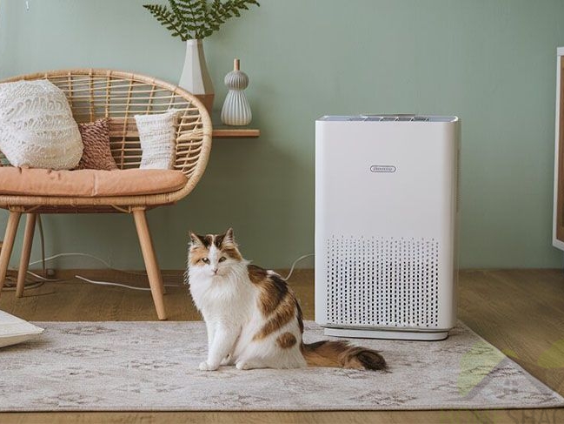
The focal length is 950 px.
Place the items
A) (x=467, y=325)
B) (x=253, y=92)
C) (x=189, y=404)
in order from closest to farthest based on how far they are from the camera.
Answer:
(x=189, y=404), (x=467, y=325), (x=253, y=92)

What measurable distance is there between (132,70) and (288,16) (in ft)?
2.18

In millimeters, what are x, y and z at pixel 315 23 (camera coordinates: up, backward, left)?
(764, -3858, -134)

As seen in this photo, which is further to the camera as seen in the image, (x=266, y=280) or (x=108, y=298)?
(x=108, y=298)

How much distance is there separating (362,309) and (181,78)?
4.55 ft

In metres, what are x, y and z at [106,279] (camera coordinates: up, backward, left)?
(-0.26, -3.75, 0.69)

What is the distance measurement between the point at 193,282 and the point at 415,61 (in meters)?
1.83

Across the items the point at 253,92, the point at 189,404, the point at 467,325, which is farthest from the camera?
the point at 253,92

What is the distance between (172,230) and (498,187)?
137 centimetres

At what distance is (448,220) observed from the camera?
2.72 m

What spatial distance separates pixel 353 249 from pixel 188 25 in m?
1.41

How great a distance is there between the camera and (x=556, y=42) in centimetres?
391

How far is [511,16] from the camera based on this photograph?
389cm

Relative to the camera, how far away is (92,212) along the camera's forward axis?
3323 millimetres

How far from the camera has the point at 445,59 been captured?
12.8ft

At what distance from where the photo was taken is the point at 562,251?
397 cm

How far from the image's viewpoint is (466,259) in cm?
397

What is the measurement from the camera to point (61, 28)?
3.82 meters

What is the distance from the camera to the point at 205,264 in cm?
241

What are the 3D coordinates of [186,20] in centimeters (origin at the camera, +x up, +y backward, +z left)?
(75, -374, 37)

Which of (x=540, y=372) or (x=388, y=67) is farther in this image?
(x=388, y=67)

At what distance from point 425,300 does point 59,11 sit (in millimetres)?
1993

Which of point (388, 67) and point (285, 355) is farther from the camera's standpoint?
point (388, 67)
